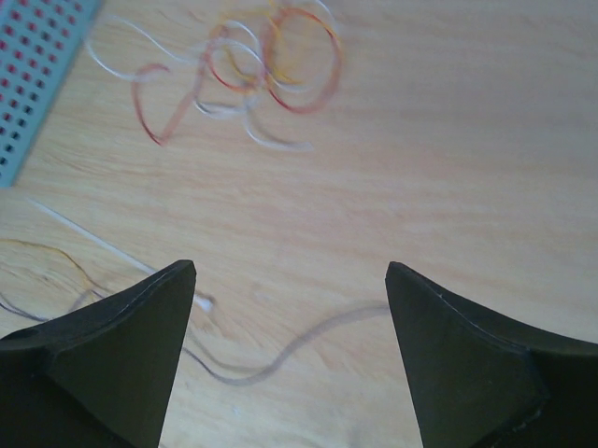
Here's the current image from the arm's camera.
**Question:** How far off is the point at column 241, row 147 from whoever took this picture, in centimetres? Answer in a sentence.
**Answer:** The camera depth at the point at column 241, row 147 is 33.8 cm.

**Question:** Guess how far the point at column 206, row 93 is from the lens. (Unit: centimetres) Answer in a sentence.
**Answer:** The camera depth at the point at column 206, row 93 is 35.5 cm.

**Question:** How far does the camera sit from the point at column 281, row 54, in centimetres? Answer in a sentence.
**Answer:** The camera is separated from the point at column 281, row 54 by 33.9 cm.

